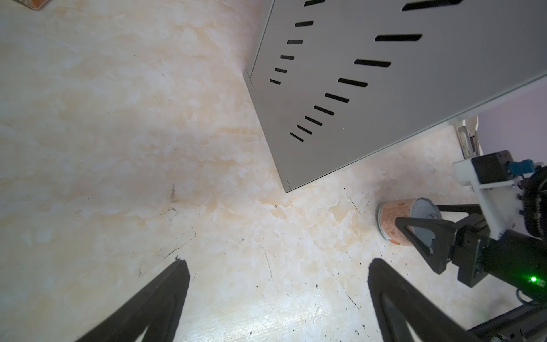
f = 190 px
* **sensor-to-peach-labelled can at (392, 220) distance:** 33 cm
* **nearest pick (pixel (248, 133), pixel (181, 142)):** Pixel (181, 142)
* **pixel (77, 130) z distance from camera:** 23 cm
* **pixel (481, 255) z distance from camera:** 22 cm
